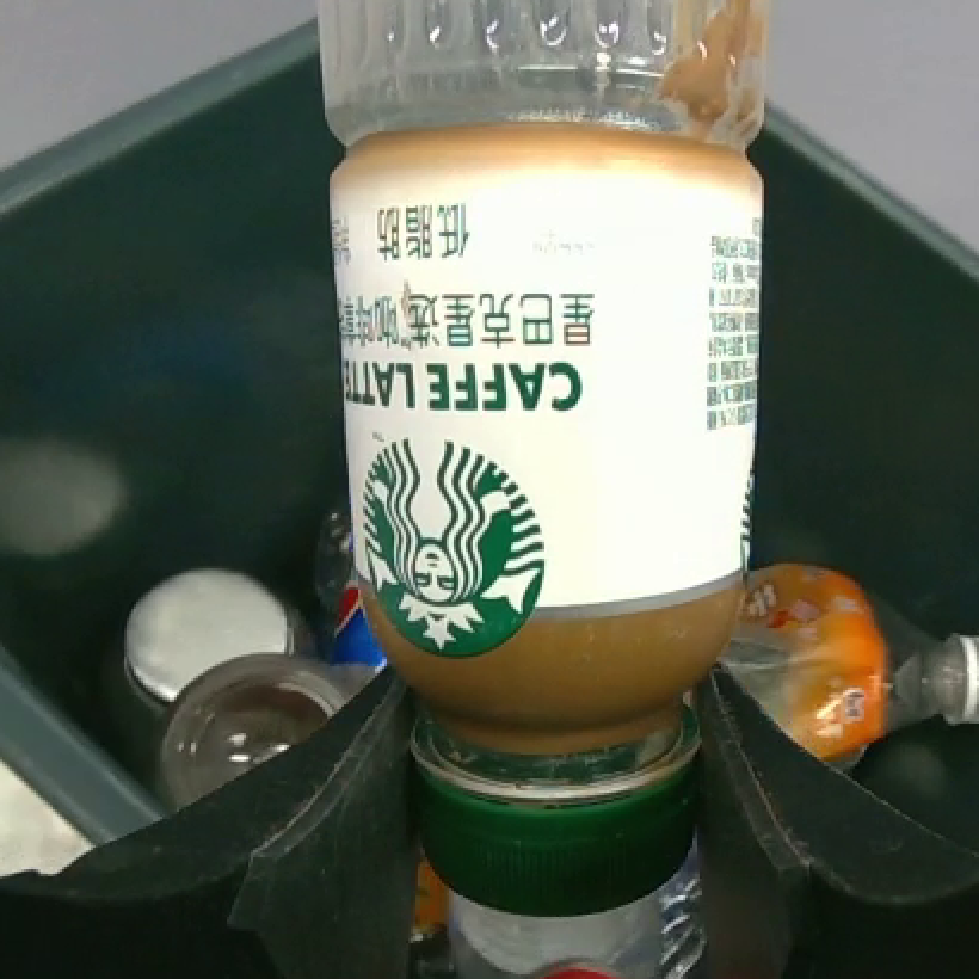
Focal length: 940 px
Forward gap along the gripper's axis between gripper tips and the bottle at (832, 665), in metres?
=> About 0.083 m along the axis.
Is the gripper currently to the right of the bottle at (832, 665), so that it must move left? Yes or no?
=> No
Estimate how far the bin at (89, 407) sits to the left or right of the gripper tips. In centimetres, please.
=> Looks like 13.7 cm to the left.
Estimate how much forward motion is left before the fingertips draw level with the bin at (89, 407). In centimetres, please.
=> Still 11.9 cm.
